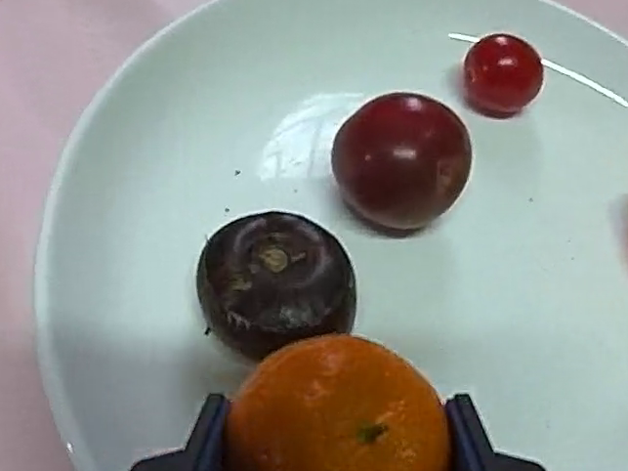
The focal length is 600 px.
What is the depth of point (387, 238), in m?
0.187
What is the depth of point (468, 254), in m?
0.190
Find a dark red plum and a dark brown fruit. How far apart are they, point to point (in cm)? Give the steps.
Dark red plum: at (400, 163), depth ≈ 16.4 cm
Dark brown fruit: at (276, 284), depth ≈ 14.8 cm
Offset across the image ≈ 4.6 cm
Depth offset = 16.4 - 14.8 = 1.6 cm
Distance = sqrt(offset across the image^2 + depth offset^2) = sqrt(4.6^2 + 1.6^2) = 4.9 cm
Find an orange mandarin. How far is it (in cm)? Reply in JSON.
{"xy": [340, 447], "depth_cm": 9.7}
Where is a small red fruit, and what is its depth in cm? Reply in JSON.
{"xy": [502, 75], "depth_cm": 20.8}
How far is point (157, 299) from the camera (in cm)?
16.1
